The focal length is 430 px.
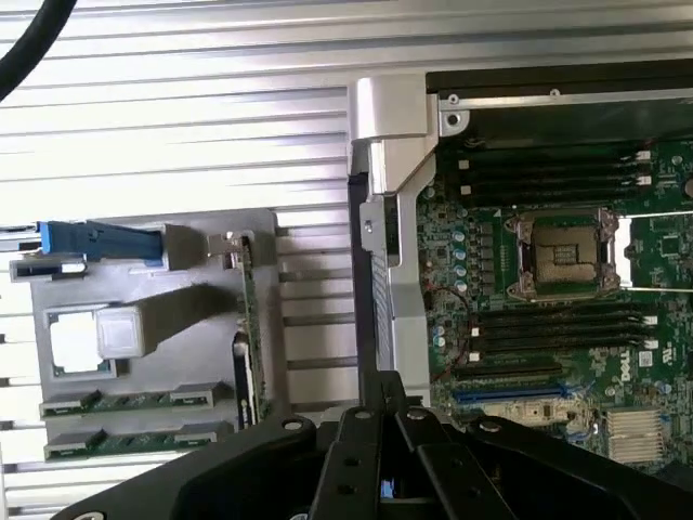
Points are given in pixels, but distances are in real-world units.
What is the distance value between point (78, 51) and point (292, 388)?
35.3 cm

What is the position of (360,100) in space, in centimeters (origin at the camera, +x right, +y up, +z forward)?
(0.7, 8.1, 21.0)

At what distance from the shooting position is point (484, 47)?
0.370m

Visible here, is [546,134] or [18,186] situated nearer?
[546,134]

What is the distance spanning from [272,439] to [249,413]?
226 millimetres

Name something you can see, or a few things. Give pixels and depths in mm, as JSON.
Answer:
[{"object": "thin blue strip", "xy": [104, 239], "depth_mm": 258}]

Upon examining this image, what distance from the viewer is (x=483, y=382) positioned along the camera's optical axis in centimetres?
36.5

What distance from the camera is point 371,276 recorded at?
35.2cm

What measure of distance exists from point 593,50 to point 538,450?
15.72 inches

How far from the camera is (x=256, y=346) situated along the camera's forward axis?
0.319 m

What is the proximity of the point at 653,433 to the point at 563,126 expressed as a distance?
10.95 inches

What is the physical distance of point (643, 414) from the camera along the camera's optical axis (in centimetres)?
36.3

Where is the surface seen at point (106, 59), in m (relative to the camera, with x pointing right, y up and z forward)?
(-0.211, 0.181, 0.370)

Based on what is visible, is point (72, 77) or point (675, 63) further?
point (72, 77)

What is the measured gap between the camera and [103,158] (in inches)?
14.70

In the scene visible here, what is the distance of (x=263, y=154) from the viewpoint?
375 mm

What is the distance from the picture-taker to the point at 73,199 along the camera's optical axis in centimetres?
37.4
